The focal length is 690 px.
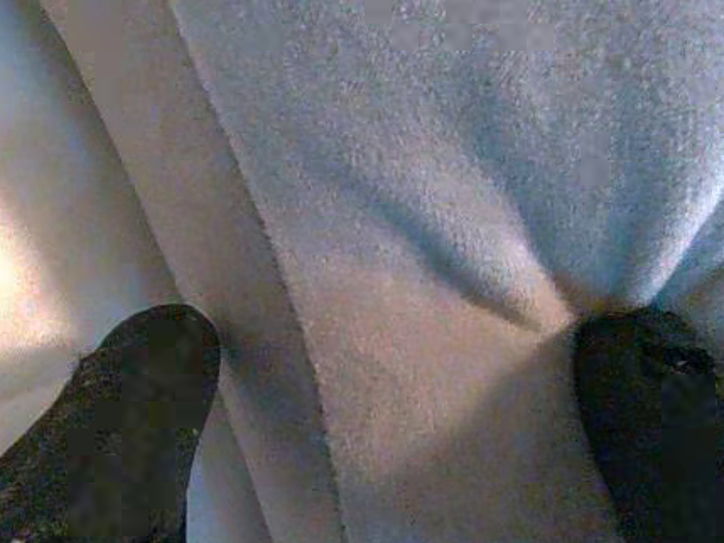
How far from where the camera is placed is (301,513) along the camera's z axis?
0.098 metres

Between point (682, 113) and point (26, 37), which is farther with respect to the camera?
point (26, 37)

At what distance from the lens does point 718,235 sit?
0.086m

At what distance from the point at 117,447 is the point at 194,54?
42 mm

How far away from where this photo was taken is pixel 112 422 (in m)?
0.069

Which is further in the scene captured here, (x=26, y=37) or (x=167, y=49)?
(x=26, y=37)

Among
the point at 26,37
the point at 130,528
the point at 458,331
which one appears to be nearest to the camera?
the point at 130,528

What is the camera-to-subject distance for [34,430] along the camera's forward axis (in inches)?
2.64

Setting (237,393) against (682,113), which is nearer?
(682,113)

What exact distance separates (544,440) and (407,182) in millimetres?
39

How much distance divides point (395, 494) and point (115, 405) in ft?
0.131

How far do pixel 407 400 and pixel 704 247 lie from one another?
1.62 inches

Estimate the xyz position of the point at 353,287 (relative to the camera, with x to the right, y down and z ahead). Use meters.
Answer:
(-0.001, 0.002, 0.086)

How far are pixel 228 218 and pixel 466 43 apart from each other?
3.5 cm

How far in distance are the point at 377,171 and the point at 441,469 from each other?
4.0cm

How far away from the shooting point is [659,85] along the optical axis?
0.077 metres

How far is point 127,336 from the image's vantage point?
0.085m

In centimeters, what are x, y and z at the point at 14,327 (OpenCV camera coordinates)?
(-5.9, 1.0, 11.7)

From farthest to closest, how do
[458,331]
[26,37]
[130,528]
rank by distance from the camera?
[26,37] > [458,331] > [130,528]

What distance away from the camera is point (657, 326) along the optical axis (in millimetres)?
87

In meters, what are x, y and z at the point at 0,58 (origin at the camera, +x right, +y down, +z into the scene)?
(-0.063, -0.037, 0.121)

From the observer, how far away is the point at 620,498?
0.086 m

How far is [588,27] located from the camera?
0.075 metres
